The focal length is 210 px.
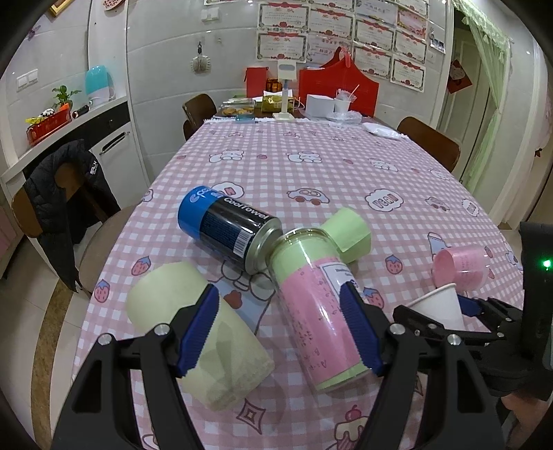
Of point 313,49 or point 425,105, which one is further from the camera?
point 425,105

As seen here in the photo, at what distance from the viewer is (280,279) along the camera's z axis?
178mm

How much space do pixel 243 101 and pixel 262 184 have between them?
1.905 feet

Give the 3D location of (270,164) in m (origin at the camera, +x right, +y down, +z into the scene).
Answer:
(-0.016, -0.138, 0.424)

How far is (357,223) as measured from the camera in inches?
8.55

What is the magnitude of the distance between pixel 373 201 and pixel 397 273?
0.515ft

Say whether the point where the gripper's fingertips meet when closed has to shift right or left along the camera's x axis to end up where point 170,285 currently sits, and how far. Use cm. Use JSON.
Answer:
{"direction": "left", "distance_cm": 7.5}

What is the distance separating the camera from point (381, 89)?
1000 millimetres

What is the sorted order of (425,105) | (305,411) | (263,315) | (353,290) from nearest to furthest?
1. (353,290)
2. (305,411)
3. (263,315)
4. (425,105)

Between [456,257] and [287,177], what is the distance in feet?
1.02

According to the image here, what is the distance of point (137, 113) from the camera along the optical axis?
3.310 ft

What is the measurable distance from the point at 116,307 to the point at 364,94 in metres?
1.24

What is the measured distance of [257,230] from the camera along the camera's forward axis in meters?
0.19

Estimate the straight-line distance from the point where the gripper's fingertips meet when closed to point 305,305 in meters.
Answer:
0.03

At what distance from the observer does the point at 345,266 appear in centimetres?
17.2

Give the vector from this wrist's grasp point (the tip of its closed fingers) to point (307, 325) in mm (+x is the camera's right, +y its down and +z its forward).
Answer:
(20, 32, 11)

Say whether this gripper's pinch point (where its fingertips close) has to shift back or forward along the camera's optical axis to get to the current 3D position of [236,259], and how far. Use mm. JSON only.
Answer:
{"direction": "forward", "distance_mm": 73}

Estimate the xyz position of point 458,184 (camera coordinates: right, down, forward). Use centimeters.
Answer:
(55.2, -14.6, 47.0)

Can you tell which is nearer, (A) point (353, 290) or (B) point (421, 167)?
(A) point (353, 290)

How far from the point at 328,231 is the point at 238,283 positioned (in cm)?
11.1

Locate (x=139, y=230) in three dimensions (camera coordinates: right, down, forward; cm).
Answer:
(-20.7, -0.2, 26.8)

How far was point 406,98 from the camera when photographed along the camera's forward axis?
3.337ft

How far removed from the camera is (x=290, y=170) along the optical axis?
1.346 ft

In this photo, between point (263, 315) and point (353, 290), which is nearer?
point (353, 290)

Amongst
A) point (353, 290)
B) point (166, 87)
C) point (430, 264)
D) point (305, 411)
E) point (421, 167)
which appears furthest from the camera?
point (166, 87)

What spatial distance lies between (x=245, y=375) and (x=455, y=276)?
0.806 feet

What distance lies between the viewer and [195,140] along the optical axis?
52.1 centimetres
